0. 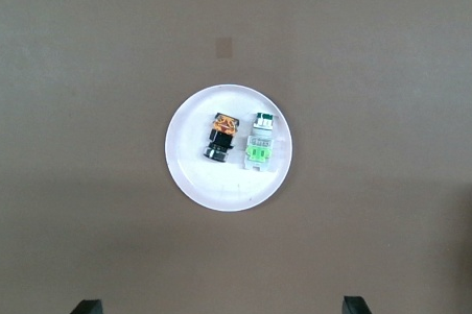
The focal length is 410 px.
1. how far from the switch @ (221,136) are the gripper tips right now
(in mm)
420
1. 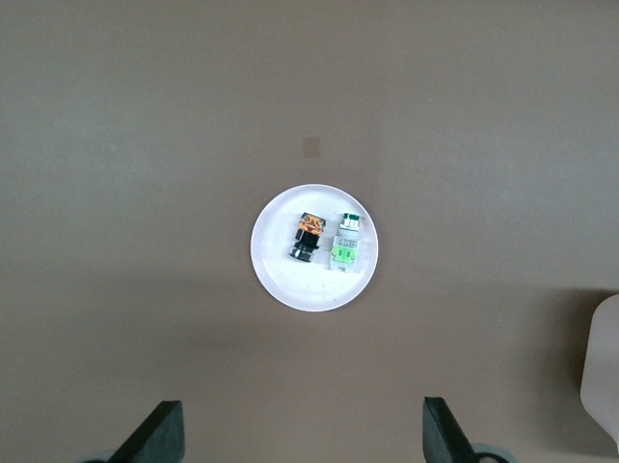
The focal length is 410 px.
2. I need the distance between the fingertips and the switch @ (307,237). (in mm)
419
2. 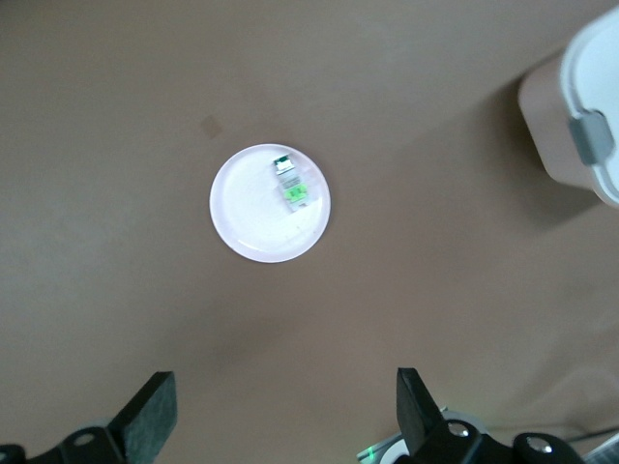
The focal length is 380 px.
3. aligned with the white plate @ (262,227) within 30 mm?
No
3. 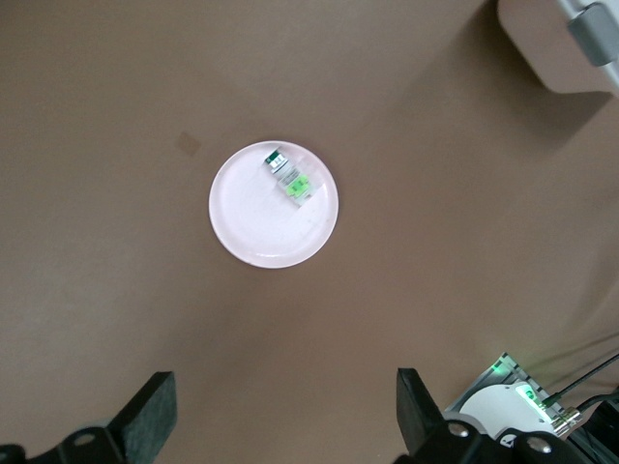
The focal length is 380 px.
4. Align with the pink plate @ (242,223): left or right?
left
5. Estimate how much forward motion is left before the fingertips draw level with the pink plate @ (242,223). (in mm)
393
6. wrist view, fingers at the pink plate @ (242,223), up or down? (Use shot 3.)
up
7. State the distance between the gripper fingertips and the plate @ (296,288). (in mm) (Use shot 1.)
446
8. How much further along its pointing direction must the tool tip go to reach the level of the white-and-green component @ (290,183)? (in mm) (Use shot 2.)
410
